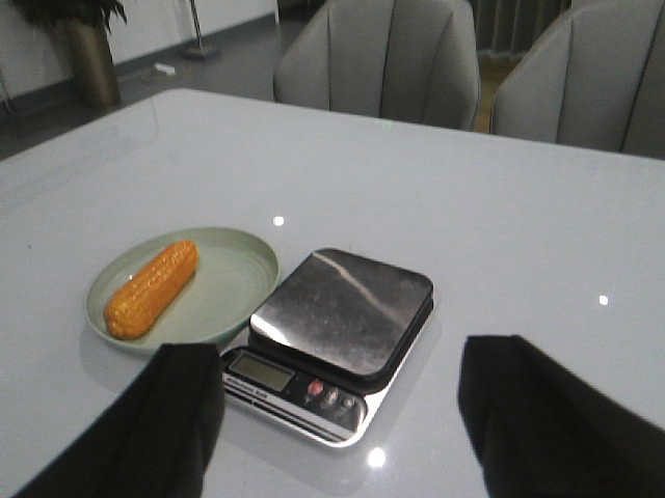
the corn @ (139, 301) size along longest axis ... 5.1 inches.
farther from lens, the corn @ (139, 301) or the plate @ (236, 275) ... The plate.
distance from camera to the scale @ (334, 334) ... 17.3 inches.
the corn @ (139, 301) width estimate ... 1.7 inches.
